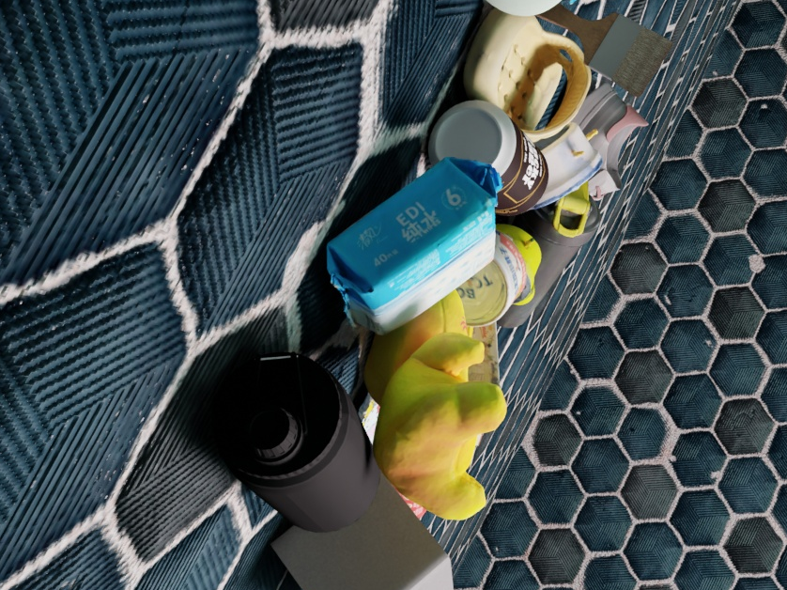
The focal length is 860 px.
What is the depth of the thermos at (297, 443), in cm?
58.5
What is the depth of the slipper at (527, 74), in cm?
77.0
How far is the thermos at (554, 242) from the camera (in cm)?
103.3
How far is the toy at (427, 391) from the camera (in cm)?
66.9
